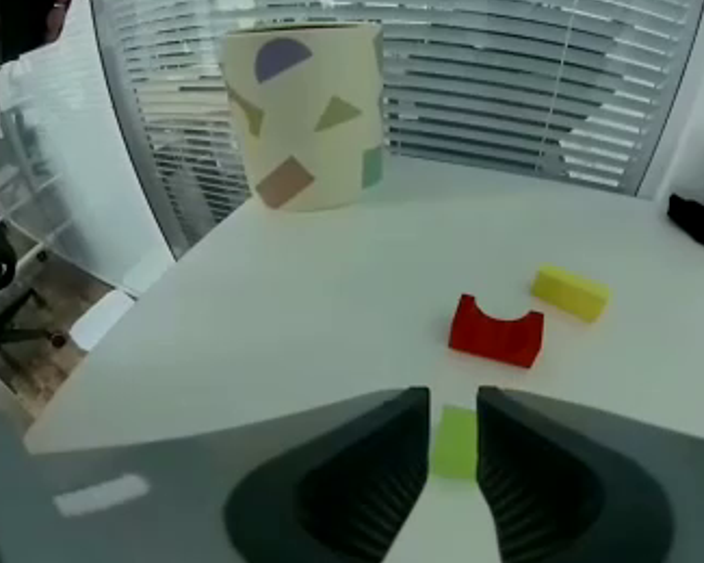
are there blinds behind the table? yes, horizontal ones
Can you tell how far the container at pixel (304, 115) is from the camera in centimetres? 29.4
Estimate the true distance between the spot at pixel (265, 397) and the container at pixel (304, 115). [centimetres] 24.0
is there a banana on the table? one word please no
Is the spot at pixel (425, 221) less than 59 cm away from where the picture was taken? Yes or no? Yes
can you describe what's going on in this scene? a dark two-fingered gripper is over a white table with a green block between its fingers. a red block with a curved notch and a yellow block sit further ahead, and a cream container with colored shapes stands near the back. behind the table there's glass with horizontal blinds.
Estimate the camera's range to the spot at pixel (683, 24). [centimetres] 18.6
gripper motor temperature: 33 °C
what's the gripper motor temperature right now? the gripper motor is at 33 °c.
